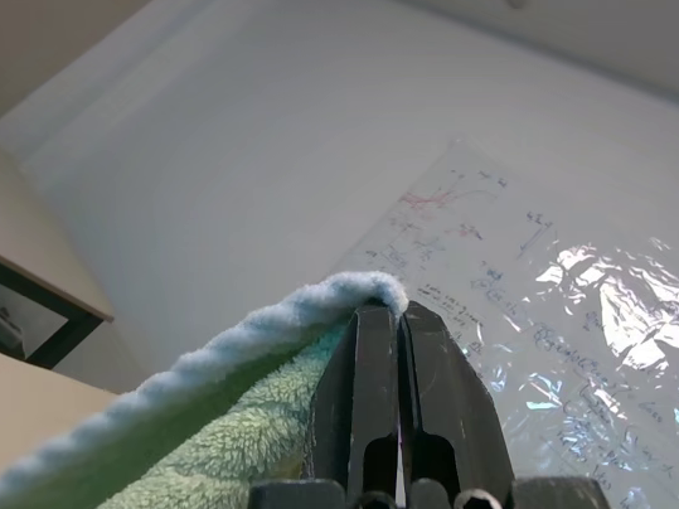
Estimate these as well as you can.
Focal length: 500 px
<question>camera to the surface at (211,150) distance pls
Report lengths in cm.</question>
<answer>209 centimetres</answer>
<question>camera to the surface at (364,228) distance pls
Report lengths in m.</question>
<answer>1.65 metres</answer>
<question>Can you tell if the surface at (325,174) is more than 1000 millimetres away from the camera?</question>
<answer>yes</answer>
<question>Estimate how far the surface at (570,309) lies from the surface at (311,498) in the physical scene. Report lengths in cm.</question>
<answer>139 centimetres</answer>
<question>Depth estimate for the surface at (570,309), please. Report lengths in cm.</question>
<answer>130 centimetres</answer>
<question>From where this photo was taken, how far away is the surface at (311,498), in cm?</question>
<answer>6 centimetres</answer>
